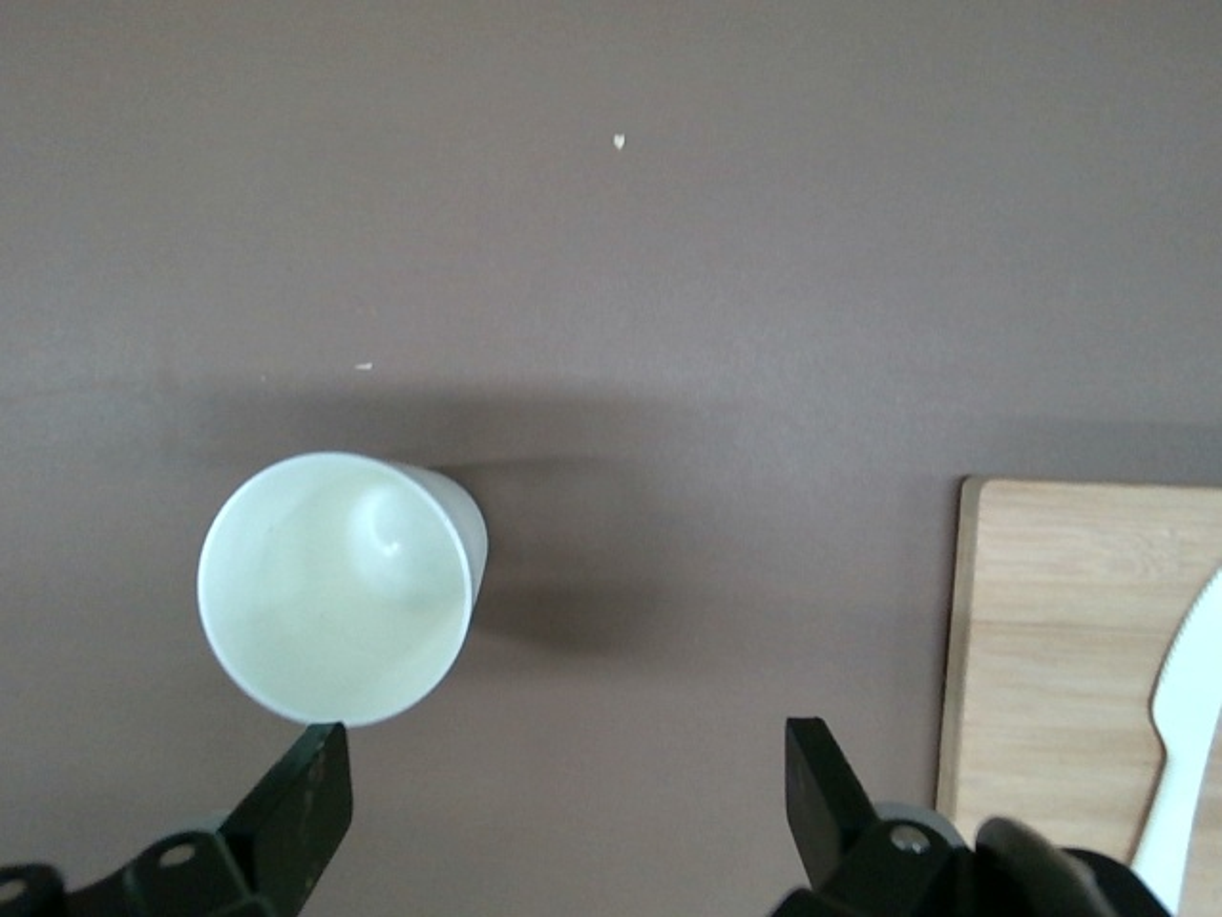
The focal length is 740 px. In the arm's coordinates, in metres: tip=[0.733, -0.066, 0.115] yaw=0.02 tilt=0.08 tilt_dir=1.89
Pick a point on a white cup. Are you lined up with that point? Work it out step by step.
White cup: at (340, 562)
Going straight down, the gripper lands at: (592, 606)
Offset right in the image ≈ -0.091 m
Offset up in the image ≈ 0.021 m
Image right, in the arm's axes = (cos(yaw), sin(yaw)) = (cos(0.02), sin(0.02)) = (1.000, 0.020)
Image up, in the arm's axes = (-sin(yaw), cos(yaw)) = (-0.020, 1.000)
Move = offset right × image right + offset up × image up = -0.091 × (1.000, 0.020) + 0.021 × (-0.020, 1.000) = (-0.091, 0.019) m
Target = tip + move = (0.733, -0.066) + (-0.091, 0.019) = (0.642, -0.047) m
Distance to move = √((-0.091)² + 0.019²) = 0.093 m
Lined up (within 0.02 m)? 0.093 ≥ 0.02, so no
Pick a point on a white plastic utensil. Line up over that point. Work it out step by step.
White plastic utensil: at (1186, 705)
Going straight down, the gripper lands at: (592, 606)
Offset right in the image ≈ 0.213 m
Offset up in the image ≈ -0.034 m
Image right, in the arm's axes = (cos(yaw), sin(yaw)) = (cos(0.02), sin(0.02)) = (1.000, 0.020)
Image up, in the arm's axes = (-sin(yaw), cos(yaw)) = (-0.020, 1.000)
Move = offset right × image right + offset up × image up = 0.213 × (1.000, 0.020) + (-0.034) × (-0.020, 1.000) = (0.214, -0.030) m
Target = tip + move = (0.733, -0.066) + (0.214, -0.030) = (0.947, -0.096) m
Distance to move = √(0.214² + (-0.030)²) = 0.216 m
Lined up already (within 0.02 m)? 0.216 ≥ 0.02, so no
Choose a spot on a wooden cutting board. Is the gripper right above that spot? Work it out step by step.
Wooden cutting board: at (1079, 577)
Going straight down, the gripper lands at: (592, 606)
Offset right in the image ≈ 0.176 m
Offset up in the image ≈ 0.011 m
Image right, in the arm's axes = (cos(yaw), sin(yaw)) = (cos(0.02), sin(0.02)) = (1.000, 0.020)
Image up, in the arm's axes = (-sin(yaw), cos(yaw)) = (-0.020, 1.000)
Move = offset right × image right + offset up × image up = 0.176 × (1.000, 0.020) + 0.011 × (-0.020, 1.000) = (0.176, 0.015) m
Target = tip + move = (0.733, -0.066) + (0.176, 0.015) = (0.909, -0.051) m
Distance to move = √(0.176² + 0.015²) = 0.177 m
Lined up (within 0.02 m)? 0.177 ≥ 0.02, so no
